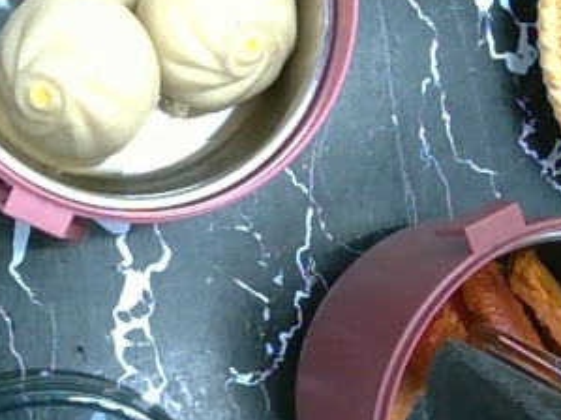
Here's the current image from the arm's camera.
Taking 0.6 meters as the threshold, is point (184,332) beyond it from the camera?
No

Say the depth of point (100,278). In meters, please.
0.313 meters

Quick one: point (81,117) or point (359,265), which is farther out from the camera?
Point (359,265)

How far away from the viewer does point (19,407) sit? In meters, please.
0.302 meters

